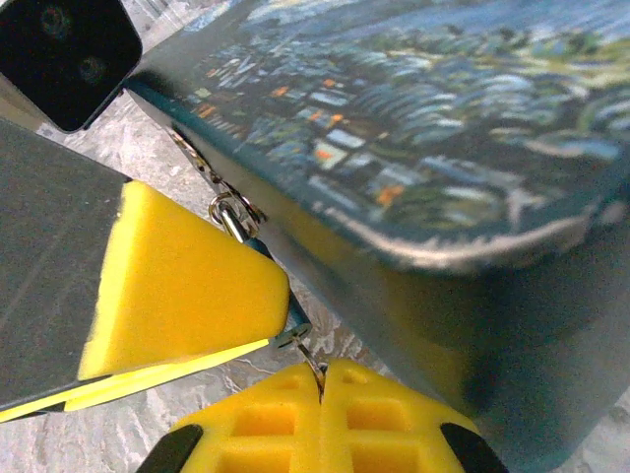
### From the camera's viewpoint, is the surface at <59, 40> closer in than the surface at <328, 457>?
No.

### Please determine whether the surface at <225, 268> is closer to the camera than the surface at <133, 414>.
Yes.

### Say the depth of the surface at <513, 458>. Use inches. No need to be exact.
3

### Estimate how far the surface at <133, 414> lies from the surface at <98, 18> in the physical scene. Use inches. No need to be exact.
7

